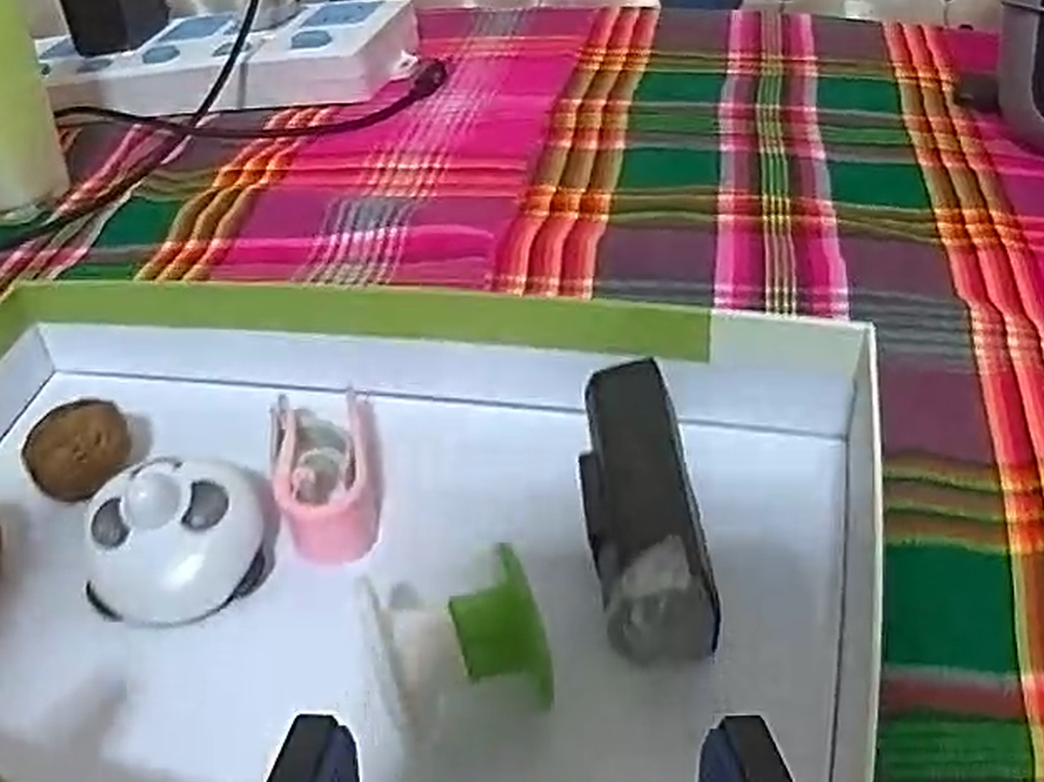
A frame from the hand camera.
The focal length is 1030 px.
To back away from the pink clip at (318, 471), should the gripper move toward the left or right side of the image?
right
Swinging the camera to the left, is the pink clip lost from view later or earlier than the middle of the current shot?
later
